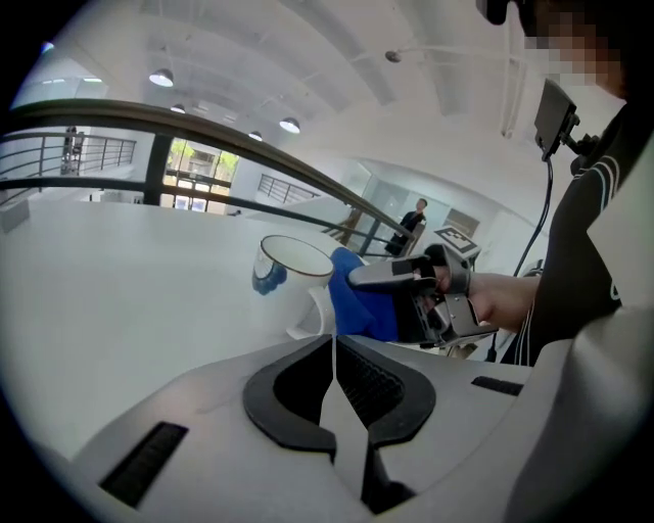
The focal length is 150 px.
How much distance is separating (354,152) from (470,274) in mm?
4017

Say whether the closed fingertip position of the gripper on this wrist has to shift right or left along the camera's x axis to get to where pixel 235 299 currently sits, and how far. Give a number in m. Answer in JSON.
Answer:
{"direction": "left", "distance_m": 0.139}

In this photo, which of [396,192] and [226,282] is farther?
[396,192]

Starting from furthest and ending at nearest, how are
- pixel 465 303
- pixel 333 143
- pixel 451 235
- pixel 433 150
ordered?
1. pixel 333 143
2. pixel 433 150
3. pixel 451 235
4. pixel 465 303

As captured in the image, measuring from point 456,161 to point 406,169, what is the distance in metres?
0.984

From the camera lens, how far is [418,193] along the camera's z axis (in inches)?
153.73

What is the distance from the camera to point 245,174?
457.6cm

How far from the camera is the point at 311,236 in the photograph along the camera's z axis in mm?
635

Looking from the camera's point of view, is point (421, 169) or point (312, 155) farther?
point (312, 155)

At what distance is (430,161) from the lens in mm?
2298

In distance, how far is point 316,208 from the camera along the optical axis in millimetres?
2619

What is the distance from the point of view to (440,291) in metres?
0.160

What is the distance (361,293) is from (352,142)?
4.167 m

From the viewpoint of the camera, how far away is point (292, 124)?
9.052 ft

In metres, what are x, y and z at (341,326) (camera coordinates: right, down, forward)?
(0.011, 0.069, 0.156)

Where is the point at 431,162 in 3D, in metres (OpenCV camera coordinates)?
(1.869, -1.826, 2.291)

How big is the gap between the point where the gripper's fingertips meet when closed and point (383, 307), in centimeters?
8.2

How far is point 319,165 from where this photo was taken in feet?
12.994

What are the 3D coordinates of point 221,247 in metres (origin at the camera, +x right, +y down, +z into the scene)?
(-0.220, -0.026, 0.272)

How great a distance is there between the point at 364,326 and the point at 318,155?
4.780 meters

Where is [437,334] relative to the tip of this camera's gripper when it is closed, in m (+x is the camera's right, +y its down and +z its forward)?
(0.117, 0.033, 0.040)

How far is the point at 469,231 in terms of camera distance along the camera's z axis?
3318 millimetres

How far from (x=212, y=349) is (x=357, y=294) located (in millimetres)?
169

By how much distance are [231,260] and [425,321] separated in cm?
32.1

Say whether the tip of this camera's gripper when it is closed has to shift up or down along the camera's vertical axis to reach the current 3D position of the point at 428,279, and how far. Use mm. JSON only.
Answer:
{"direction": "up", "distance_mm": 32}

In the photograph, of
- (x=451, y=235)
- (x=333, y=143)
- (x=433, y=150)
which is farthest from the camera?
(x=333, y=143)

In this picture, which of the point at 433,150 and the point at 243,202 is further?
the point at 433,150
